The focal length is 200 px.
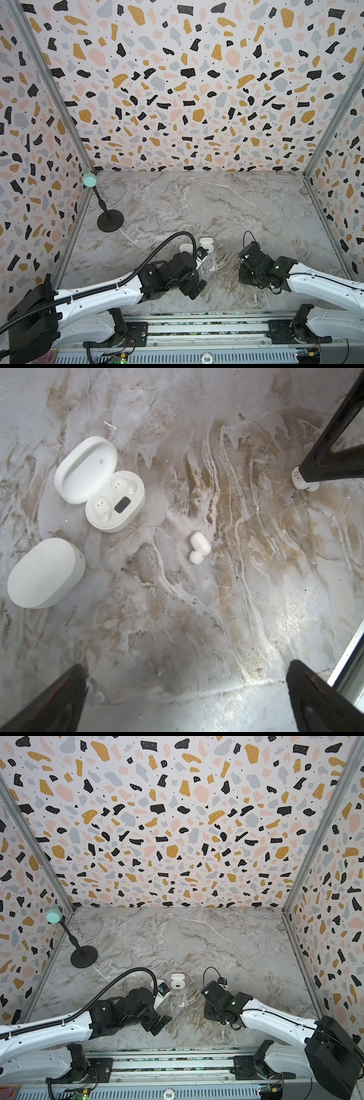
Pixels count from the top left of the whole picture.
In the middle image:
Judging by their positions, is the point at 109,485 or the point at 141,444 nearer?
the point at 109,485

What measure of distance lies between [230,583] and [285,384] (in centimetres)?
22.6

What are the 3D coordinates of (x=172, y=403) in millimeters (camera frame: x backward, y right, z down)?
(-237, -10, -153)

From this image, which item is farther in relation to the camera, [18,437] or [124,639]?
[18,437]

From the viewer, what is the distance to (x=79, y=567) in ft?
0.579

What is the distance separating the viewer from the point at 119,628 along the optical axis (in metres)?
0.177

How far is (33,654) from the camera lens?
0.173m

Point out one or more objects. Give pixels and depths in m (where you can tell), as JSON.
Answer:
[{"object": "closed case", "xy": [45, 573], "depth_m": 0.165}, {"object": "marble-patterned table", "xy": [213, 620], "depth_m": 0.176}, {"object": "bud", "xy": [299, 482]}]

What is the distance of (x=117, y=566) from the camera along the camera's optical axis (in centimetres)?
19.1

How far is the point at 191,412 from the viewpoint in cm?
23.4

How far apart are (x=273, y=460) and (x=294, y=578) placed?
11.6 centimetres

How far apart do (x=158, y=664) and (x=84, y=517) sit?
0.146m

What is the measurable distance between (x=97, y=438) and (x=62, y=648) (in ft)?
0.546

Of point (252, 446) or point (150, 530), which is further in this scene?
point (252, 446)

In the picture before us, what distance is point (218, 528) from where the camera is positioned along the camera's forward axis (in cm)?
19.8

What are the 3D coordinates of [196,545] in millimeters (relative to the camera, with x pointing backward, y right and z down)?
(-182, 13, -3)

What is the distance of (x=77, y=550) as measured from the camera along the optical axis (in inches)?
7.05

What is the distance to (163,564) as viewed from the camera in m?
0.190
